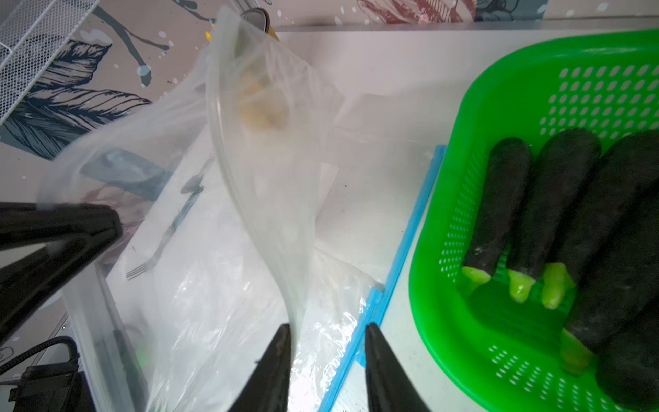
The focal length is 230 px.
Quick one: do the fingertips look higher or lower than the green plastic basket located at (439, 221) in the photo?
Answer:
lower
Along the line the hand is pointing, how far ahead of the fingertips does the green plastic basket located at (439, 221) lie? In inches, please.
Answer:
about 4.0 inches
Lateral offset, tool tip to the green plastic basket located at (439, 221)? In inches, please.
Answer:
right 3.5 inches
